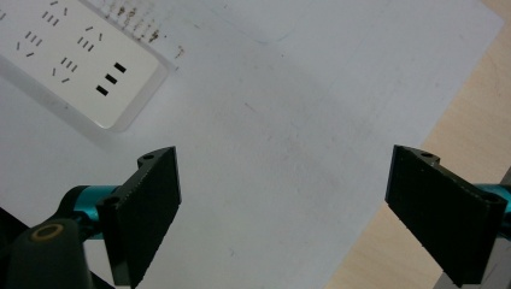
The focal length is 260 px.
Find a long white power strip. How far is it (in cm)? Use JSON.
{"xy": [63, 45], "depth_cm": 25.3}
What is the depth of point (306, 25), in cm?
29.7
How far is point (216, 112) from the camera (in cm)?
28.7
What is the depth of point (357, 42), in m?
0.299
